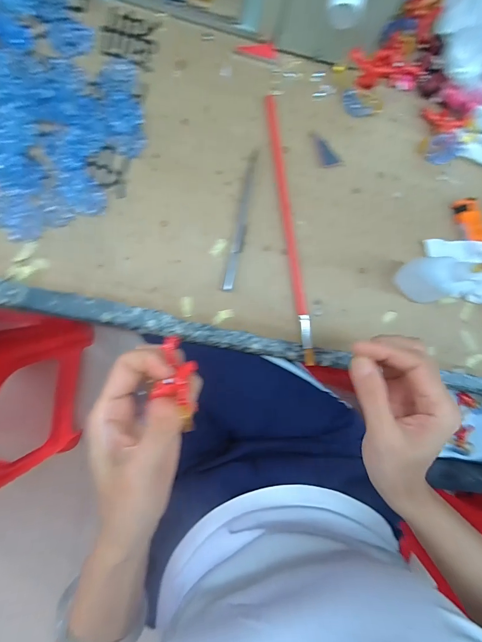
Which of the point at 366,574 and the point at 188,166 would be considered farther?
the point at 188,166

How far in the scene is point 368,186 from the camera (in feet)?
1.105

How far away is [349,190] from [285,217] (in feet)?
0.243

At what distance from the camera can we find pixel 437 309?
1.151 feet

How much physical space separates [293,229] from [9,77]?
279mm

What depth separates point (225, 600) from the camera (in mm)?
252

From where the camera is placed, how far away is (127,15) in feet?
1.018

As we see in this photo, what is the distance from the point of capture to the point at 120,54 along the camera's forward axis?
1.018 ft

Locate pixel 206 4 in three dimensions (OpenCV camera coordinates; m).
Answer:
(-0.031, -0.287, 0.302)

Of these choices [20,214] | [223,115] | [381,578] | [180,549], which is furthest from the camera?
[180,549]

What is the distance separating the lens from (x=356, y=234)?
0.337 metres

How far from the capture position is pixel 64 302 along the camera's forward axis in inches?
12.12

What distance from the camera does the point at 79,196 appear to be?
29.4cm

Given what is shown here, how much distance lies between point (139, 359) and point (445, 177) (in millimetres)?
362

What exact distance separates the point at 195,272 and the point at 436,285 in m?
0.217

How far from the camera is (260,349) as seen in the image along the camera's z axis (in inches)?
13.13

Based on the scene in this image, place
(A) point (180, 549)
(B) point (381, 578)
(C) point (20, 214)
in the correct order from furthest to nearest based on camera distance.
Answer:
(A) point (180, 549) → (C) point (20, 214) → (B) point (381, 578)

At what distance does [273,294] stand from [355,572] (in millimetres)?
228

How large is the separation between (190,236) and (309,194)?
0.123m

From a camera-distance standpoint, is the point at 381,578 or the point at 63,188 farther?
the point at 63,188

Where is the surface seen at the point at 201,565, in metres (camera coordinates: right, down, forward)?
(-0.036, 0.226, 0.309)

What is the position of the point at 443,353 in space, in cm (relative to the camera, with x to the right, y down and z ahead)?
(21.5, 3.4, 35.4)

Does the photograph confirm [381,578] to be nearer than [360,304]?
Yes
